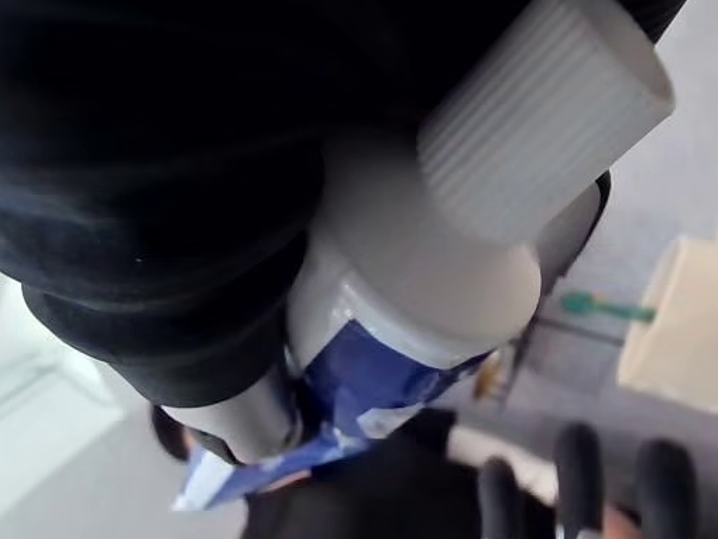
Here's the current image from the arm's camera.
Does the white ribbed cap seen at <567, 92> surpass 0.01 metres in width? Reply YES or NO.
YES
